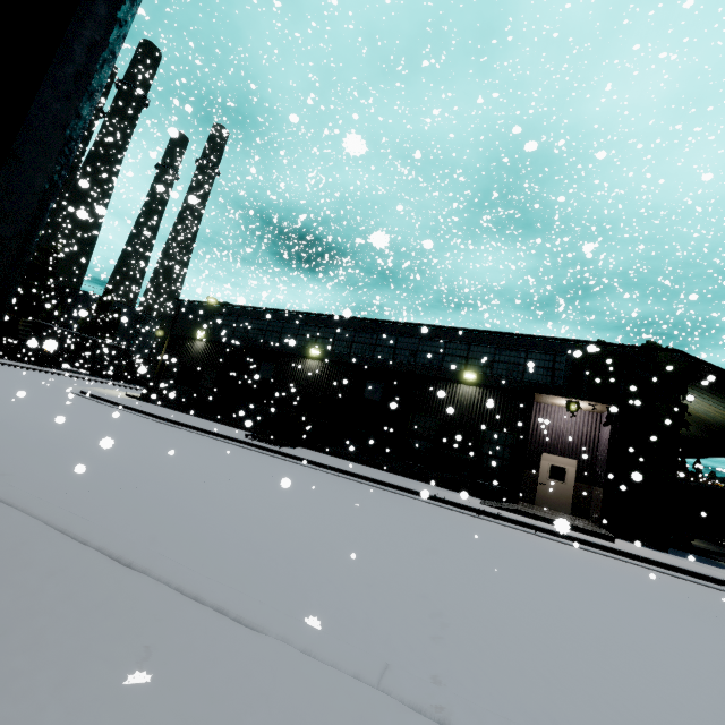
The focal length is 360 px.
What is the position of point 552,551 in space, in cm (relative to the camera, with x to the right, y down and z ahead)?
(534, 531, 1020)

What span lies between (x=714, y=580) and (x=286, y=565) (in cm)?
1334

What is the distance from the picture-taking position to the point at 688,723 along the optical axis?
357cm

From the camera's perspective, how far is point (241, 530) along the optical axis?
5.87m

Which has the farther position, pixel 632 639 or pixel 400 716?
pixel 632 639

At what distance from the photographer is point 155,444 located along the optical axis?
38.6 ft

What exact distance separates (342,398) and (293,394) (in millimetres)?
3206

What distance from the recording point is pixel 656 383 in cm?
1482

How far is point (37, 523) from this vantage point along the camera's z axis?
382 cm

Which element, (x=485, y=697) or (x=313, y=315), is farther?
(x=313, y=315)

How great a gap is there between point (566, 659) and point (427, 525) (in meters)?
5.52

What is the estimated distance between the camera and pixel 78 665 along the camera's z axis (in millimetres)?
2176

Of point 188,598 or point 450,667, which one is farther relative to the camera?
point 450,667

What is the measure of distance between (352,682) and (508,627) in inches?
123

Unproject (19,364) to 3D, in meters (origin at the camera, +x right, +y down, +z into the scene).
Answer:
(-34.62, 0.17, 36.62)

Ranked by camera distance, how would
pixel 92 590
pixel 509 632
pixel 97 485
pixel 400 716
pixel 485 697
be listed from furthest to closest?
pixel 97 485 → pixel 509 632 → pixel 485 697 → pixel 92 590 → pixel 400 716

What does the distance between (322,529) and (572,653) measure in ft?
13.9

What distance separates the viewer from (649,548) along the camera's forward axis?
1350cm

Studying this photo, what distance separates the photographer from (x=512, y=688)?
344 centimetres

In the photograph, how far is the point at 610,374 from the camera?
617 inches

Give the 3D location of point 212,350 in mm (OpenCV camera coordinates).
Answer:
(-10267, -814, 24797)

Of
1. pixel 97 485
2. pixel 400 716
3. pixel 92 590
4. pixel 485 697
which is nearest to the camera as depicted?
pixel 400 716

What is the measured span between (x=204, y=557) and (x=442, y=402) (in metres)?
14.8
